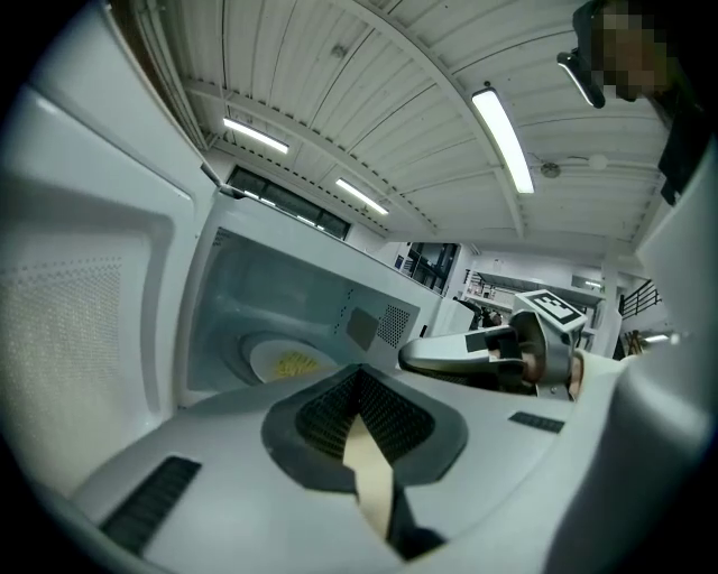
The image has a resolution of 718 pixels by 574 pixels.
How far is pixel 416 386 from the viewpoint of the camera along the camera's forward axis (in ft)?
0.24

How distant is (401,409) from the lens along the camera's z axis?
6.7 cm

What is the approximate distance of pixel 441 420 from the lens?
0.161 ft

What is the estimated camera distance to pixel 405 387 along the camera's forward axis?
0.242ft

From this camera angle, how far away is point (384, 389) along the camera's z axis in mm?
79

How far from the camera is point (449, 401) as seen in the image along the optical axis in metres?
0.06

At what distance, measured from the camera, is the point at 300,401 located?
0.06 metres

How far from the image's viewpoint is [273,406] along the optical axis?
0.186 ft

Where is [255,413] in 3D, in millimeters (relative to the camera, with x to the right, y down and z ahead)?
(-40, 49, 51)

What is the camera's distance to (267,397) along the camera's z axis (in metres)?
0.06
